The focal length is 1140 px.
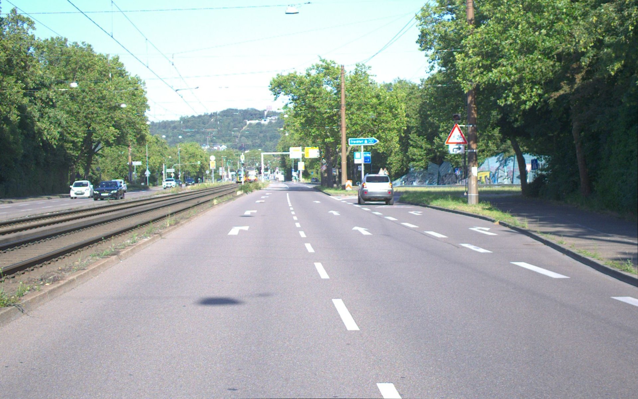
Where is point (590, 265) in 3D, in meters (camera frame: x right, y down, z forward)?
(4.56, 1.16, 19.00)

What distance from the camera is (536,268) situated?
724 inches

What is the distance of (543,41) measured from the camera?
152ft

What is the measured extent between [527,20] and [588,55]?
8707 millimetres

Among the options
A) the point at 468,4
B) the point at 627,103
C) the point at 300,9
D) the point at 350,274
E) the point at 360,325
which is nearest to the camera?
the point at 360,325

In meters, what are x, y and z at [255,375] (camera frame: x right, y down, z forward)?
(-0.46, 1.35, 8.57)

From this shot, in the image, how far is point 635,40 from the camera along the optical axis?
3548cm

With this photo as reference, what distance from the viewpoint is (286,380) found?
842 centimetres

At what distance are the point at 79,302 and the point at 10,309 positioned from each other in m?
1.82

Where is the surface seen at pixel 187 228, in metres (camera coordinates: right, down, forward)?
(-3.53, 0.89, 31.19)

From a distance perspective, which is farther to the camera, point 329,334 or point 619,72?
point 619,72

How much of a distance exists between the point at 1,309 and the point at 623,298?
738cm

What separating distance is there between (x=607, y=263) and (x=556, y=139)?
48.2 metres

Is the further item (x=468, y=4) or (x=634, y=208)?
(x=468, y=4)

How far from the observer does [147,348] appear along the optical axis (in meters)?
9.91

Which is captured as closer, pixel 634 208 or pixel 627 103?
pixel 634 208

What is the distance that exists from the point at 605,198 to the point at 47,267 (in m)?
34.9

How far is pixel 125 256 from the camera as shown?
20.0 m

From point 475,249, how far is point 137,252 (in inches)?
266

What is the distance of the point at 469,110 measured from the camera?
220 ft

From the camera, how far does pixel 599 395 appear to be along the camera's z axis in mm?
7766

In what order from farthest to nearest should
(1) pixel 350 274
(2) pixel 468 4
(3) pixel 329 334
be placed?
(2) pixel 468 4 > (1) pixel 350 274 > (3) pixel 329 334

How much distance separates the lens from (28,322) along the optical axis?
37.8ft
